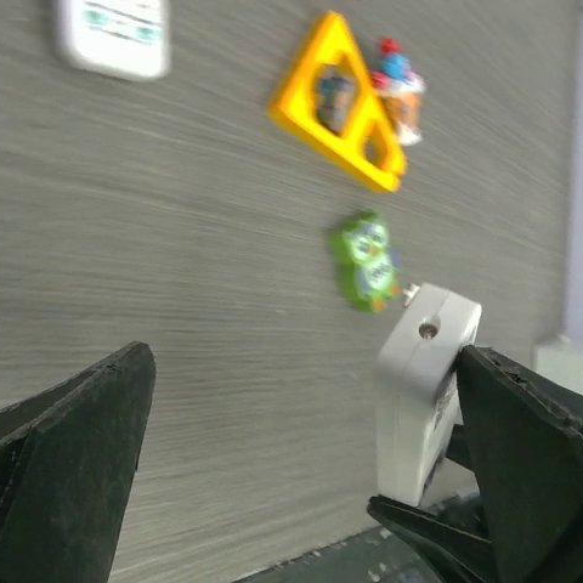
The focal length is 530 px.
To bring the tool in line with the green owl block @ (368,266), nudge it right.
Counting only the direction the gripper points, the green owl block @ (368,266) is ahead of the jaw tips by one hundred eighty-six millimetres.
